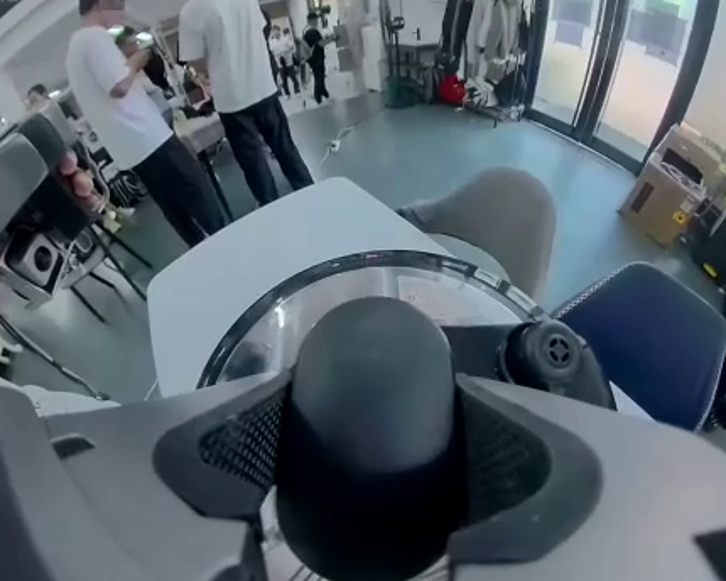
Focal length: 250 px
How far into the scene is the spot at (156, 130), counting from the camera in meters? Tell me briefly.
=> Looks like 0.99 meters.
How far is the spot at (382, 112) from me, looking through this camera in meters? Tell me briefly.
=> Looks like 3.06 meters.
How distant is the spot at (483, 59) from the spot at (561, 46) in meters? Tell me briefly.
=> That's roughly 0.94 meters.
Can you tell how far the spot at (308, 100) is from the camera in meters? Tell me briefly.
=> 3.74 meters, roughly.
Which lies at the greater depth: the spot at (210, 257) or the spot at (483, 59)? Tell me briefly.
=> The spot at (483, 59) is further away.
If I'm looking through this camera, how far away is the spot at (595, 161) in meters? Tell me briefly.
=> Looks like 1.96 meters.
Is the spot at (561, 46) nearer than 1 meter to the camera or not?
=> no
